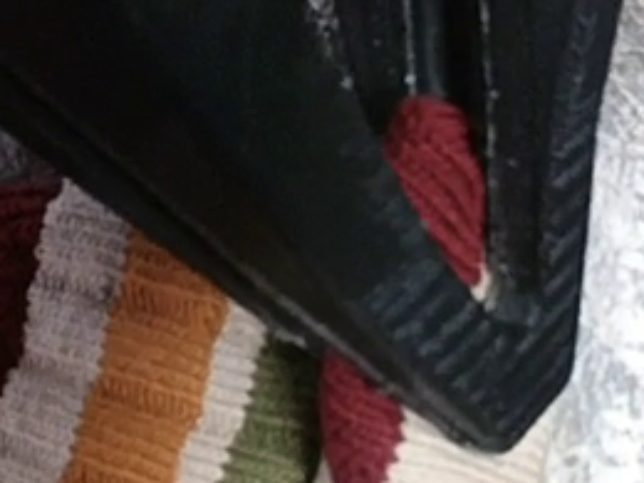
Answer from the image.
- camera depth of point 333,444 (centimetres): 9
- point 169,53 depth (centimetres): 4
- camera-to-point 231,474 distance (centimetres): 10
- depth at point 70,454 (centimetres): 10
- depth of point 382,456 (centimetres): 8
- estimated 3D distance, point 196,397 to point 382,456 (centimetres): 3
